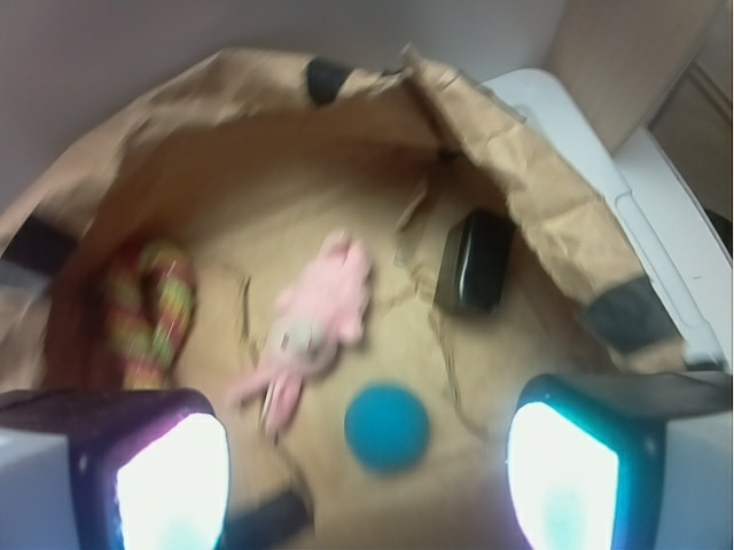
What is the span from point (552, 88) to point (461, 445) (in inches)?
8.89

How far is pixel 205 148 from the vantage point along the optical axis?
19.3 centimetres

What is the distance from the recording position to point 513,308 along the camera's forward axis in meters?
0.209

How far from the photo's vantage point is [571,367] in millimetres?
190

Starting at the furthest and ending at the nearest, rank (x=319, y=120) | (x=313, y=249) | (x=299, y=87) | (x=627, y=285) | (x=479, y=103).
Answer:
(x=313, y=249), (x=319, y=120), (x=299, y=87), (x=479, y=103), (x=627, y=285)

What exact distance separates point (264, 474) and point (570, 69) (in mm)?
295

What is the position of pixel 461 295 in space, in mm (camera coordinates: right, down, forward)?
(52, 7, 173)

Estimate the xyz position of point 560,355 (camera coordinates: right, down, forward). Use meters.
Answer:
(0.113, 0.040, 0.197)

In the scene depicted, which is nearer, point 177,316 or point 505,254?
point 505,254

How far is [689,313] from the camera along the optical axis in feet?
0.643

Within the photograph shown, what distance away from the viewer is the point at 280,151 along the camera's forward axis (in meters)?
0.220

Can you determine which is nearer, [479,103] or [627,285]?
[627,285]

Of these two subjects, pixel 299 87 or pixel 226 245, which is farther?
pixel 226 245

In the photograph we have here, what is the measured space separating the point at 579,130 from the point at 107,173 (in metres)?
0.262

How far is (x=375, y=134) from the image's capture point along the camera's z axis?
0.624ft

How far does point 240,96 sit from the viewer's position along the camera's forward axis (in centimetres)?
16.8

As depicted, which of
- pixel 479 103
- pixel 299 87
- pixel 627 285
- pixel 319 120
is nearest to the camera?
pixel 627 285

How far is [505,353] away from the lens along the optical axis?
204 mm

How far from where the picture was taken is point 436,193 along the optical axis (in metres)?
0.228

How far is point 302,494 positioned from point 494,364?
0.124 metres

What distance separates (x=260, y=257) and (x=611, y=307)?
0.616ft

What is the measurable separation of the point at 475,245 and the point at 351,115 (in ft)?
0.276

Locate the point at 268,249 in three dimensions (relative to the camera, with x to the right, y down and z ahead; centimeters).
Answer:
(-5.0, -2.0, 23.8)
